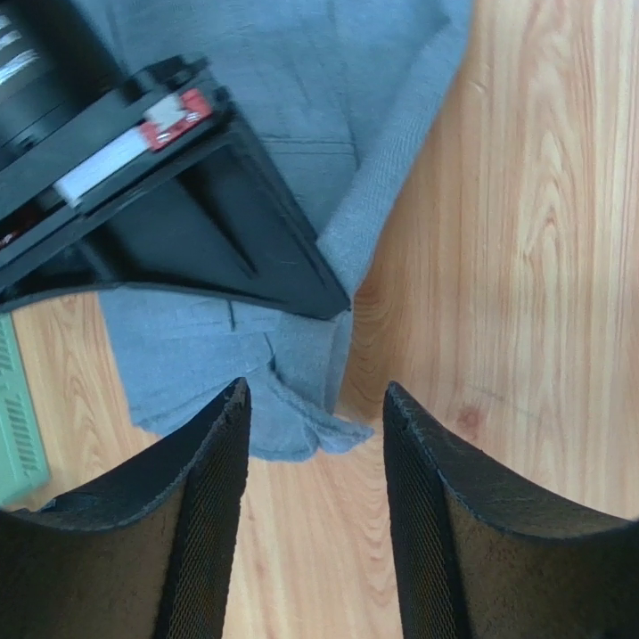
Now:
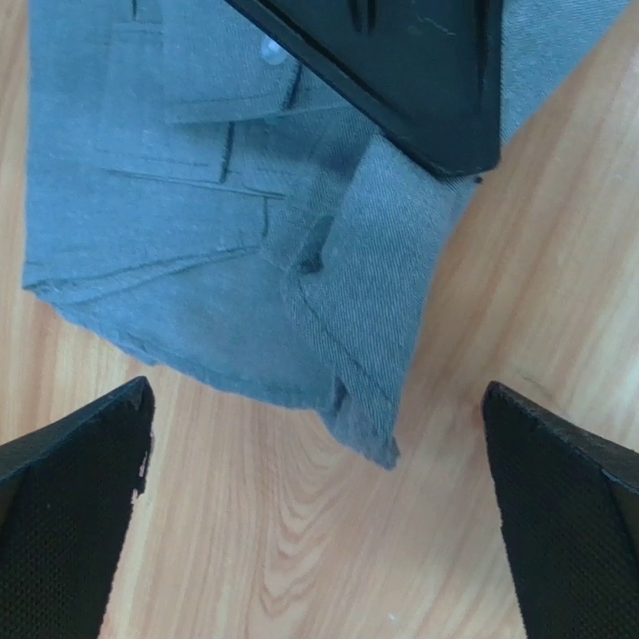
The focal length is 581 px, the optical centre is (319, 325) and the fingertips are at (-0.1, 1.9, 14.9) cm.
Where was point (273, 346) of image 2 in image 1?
[291, 425]
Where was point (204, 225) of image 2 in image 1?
[233, 358]
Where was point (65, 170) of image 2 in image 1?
[136, 344]
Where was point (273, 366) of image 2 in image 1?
[293, 438]
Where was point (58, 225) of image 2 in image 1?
[143, 379]
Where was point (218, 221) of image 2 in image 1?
[241, 354]
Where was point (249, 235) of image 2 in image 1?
[263, 358]
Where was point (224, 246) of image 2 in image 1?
[250, 368]
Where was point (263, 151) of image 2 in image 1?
[249, 302]
